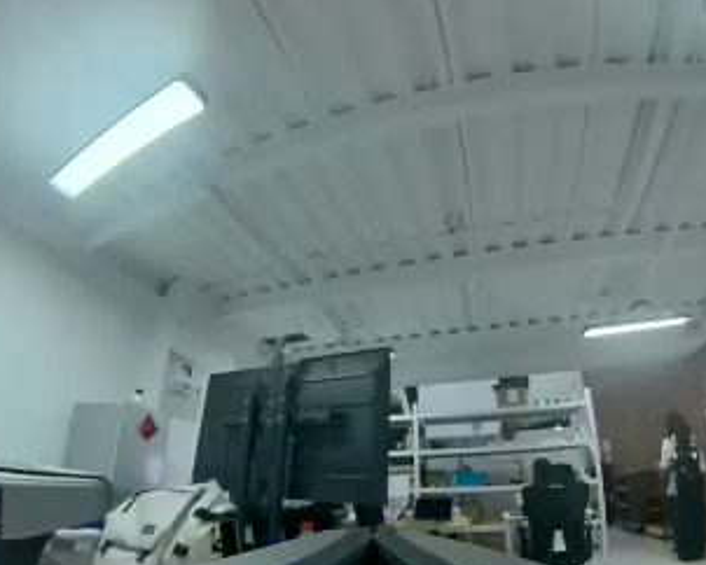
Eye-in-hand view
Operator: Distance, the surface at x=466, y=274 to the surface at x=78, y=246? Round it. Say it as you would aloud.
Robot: Three hundred thirty-eight centimetres
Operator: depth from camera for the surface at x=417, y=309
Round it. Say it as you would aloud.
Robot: Four hundred five centimetres
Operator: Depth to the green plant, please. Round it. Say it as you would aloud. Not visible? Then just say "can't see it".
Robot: can't see it
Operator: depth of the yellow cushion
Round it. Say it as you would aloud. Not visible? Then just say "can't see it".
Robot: can't see it
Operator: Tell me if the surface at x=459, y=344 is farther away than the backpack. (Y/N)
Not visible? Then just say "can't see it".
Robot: Y
